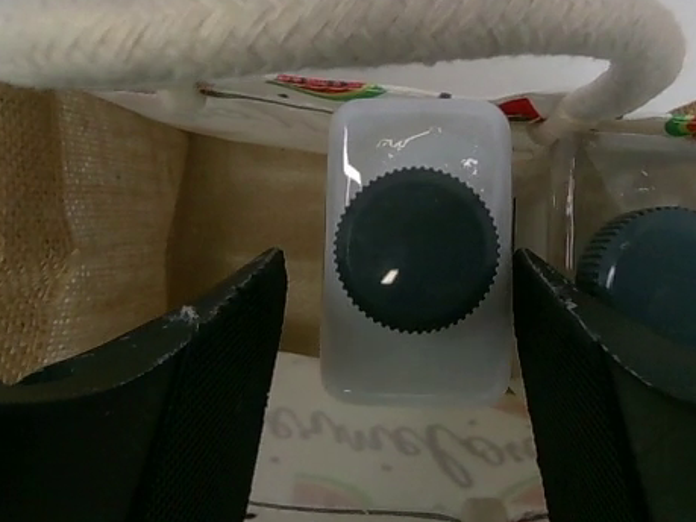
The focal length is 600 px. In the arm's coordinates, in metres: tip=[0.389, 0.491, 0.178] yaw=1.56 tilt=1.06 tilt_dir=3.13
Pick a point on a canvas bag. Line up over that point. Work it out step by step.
Canvas bag: at (123, 210)
Where the gripper would land: (396, 257)
Gap right in the picture ≈ -0.097 m
Gap up in the picture ≈ 0.019 m
Picture right, in the arm's axes = (cos(yaw), sin(yaw)) = (cos(1.56), sin(1.56)) = (0.011, 1.000)
Picture up, in the arm's axes = (-sin(yaw), cos(yaw)) = (-1.000, 0.011)
Move = gap right × picture right + gap up × picture up = -0.097 × (0.011, 1.000) + 0.019 × (-1.000, 0.011) = (-0.020, -0.097) m
New position = tip + move = (0.389, 0.491) + (-0.020, -0.097) = (0.369, 0.394) m
Distance to move = √((-0.020)² + (-0.097)²) = 0.099 m
Already lined up (within 0.02 m)? 0.099 ≥ 0.02, so no
